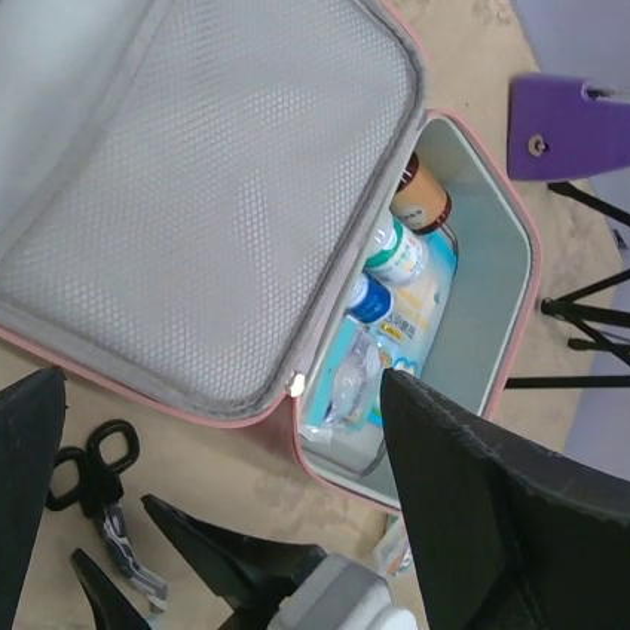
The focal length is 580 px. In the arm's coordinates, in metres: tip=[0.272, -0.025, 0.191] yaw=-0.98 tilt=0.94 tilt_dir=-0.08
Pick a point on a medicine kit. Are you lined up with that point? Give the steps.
Medicine kit: at (156, 170)
Going straight down, the gripper lands at: (23, 295)
Offset right in the image ≈ 0.062 m
Offset up in the image ≈ 0.055 m
Image right, in the arm's axes = (cos(yaw), sin(yaw)) = (cos(-0.98), sin(-0.98)) = (0.557, -0.830)
Image up, in the arm's axes = (-sin(yaw), cos(yaw)) = (0.830, 0.557)
Move = offset right × image right + offset up × image up = 0.062 × (0.557, -0.830) + 0.055 × (0.830, 0.557) = (0.080, -0.021) m
Target = tip + move = (0.272, -0.025) + (0.080, -0.021) = (0.352, -0.046) m
Distance to move = √(0.080² + (-0.021)²) = 0.083 m
Lined up (within 0.02 m)? 0.083 ≥ 0.02, so no
